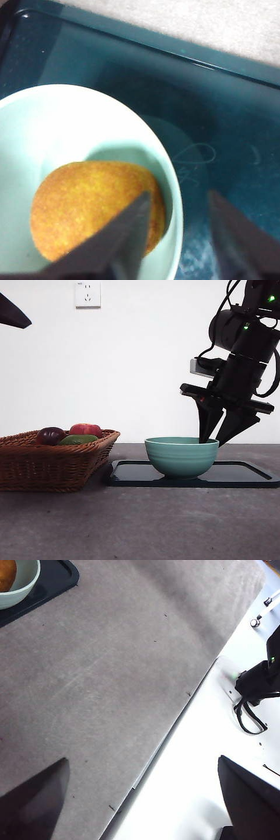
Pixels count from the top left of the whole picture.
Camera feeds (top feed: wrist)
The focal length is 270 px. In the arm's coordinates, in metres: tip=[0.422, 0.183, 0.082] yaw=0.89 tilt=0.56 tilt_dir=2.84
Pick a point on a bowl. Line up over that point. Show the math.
Bowl: at (16, 147)
Going straight down, the gripper lands at: (179, 199)
Offset right in the picture ≈ -0.096 m
Offset up in the picture ≈ 0.026 m
Picture right, in the arm's axes = (cos(yaw), sin(yaw)) = (cos(0.89), sin(0.89)) = (0.629, 0.777)
Picture up, in the arm's axes = (-sin(yaw), cos(yaw)) = (-0.777, 0.629)
Move = offset right × picture right + offset up × picture up = -0.096 × (0.629, 0.777) + 0.026 × (-0.777, 0.629) = (-0.081, -0.058) m
New position = tip + move = (0.422, 0.183) + (-0.081, -0.058) = (0.341, 0.125) m
Distance to move = √((-0.081)² + (-0.058)²) = 0.100 m
Lined up to begin with (within 0.02 m)? 0.100 ≥ 0.02, so no
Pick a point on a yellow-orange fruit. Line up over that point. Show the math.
Yellow-orange fruit: at (88, 208)
Going straight down, the gripper lands at: (179, 199)
Offset right in the picture ≈ -0.043 m
Offset up in the picture ≈ -0.004 m
Picture right, in the arm's axes = (cos(yaw), sin(yaw)) = (cos(0.89), sin(0.89)) = (0.629, 0.777)
Picture up, in the arm's axes = (-sin(yaw), cos(yaw)) = (-0.777, 0.629)
Move = offset right × picture right + offset up × picture up = -0.043 × (0.629, 0.777) + (-0.004) × (-0.777, 0.629) = (-0.024, -0.036) m
New position = tip + move = (0.422, 0.183) + (-0.024, -0.036) = (0.398, 0.147) m
Distance to move = √((-0.024)² + (-0.036)²) = 0.043 m
Lined up to begin with (within 0.02 m)? 0.043 ≥ 0.02, so no
